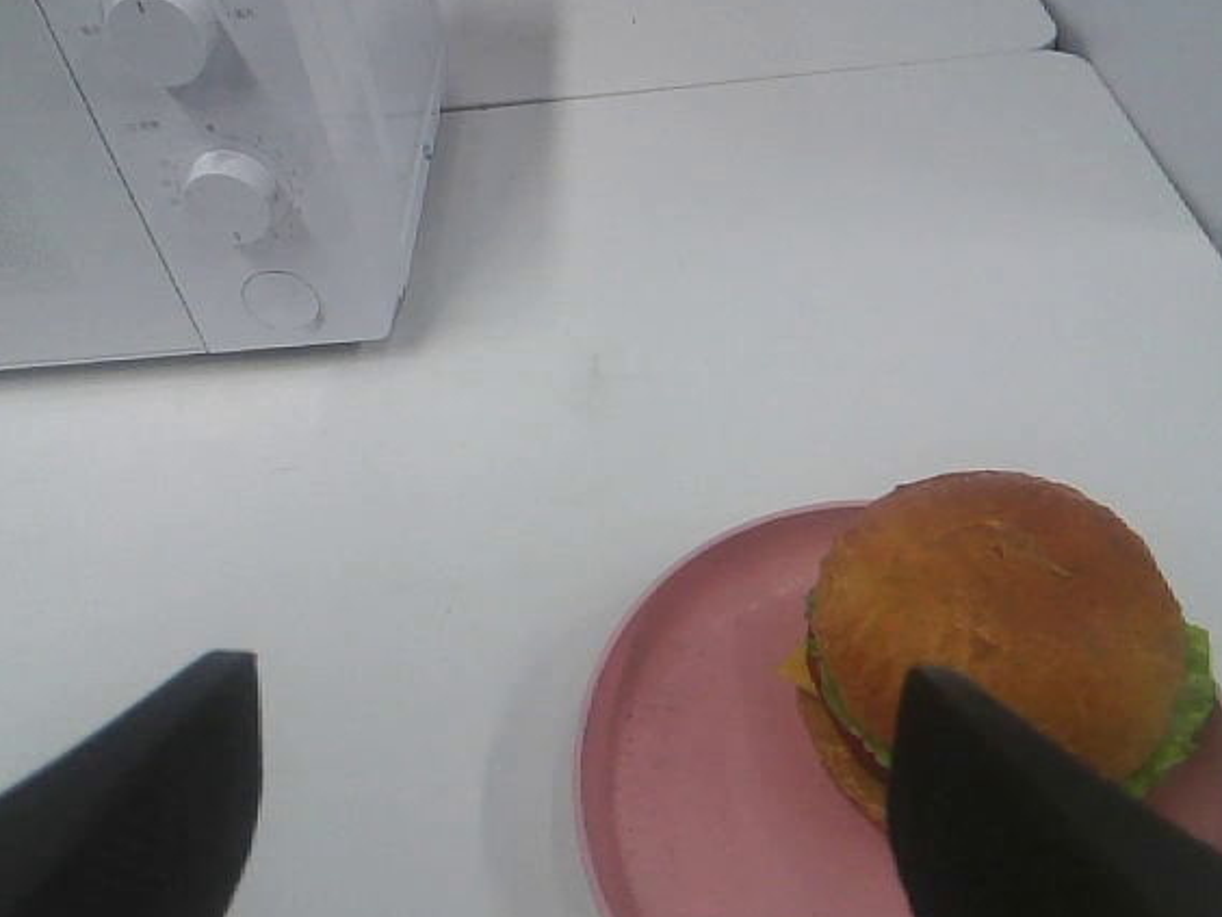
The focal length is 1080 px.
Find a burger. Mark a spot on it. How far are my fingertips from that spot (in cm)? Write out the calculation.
Where the fingertips would meet: at (589, 732), depth ~ 12.0 cm
Burger: at (989, 614), depth ~ 28.9 cm
Ahead = object depth - fingertip depth = 28.9 - 12.0 = 16.9 cm
Right of the fingertips ~ 10.6 cm
Down from the fingertips ~ 1.2 cm
Total distance = sqrt(ahead**2 + right**2 + down**2) = sqrt(16.9**2 + 10.6**2 + 1.2**2) = 20.0 cm
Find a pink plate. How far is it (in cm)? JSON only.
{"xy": [683, 816], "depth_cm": 35.6}
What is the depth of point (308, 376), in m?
0.541
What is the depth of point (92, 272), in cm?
50.6
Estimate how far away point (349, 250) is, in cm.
49.5
